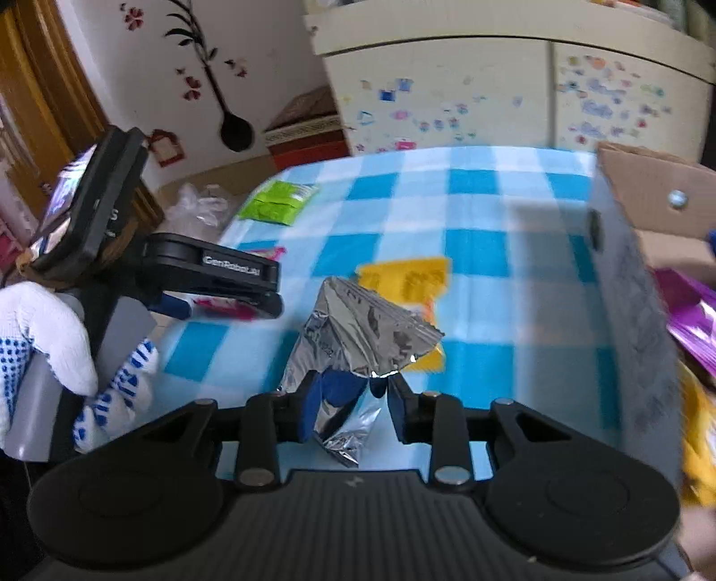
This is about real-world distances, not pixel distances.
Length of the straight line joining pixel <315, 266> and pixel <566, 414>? 22.1 cm
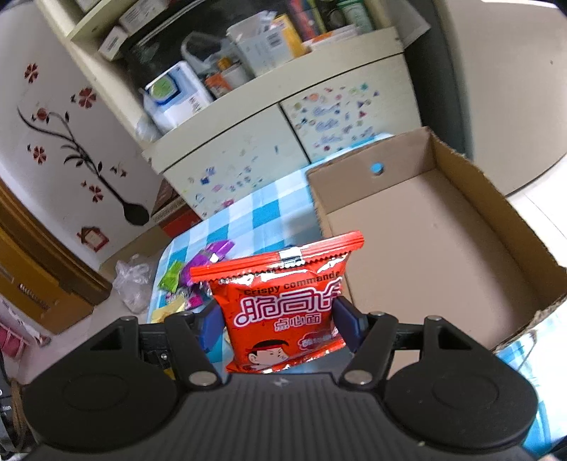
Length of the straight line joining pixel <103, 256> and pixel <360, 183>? 135.0 cm
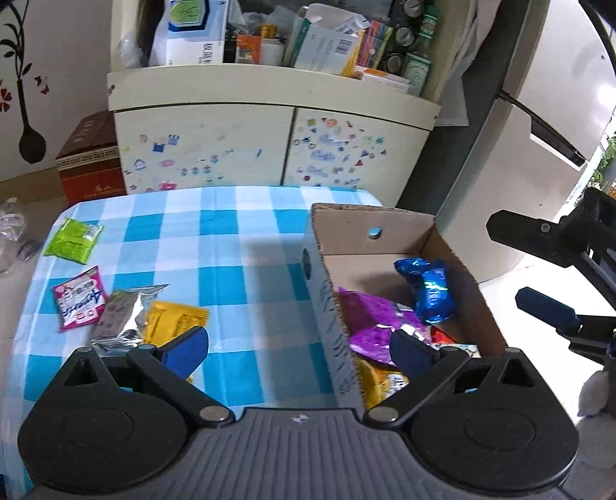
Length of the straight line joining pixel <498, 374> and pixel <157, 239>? 37.6 cm
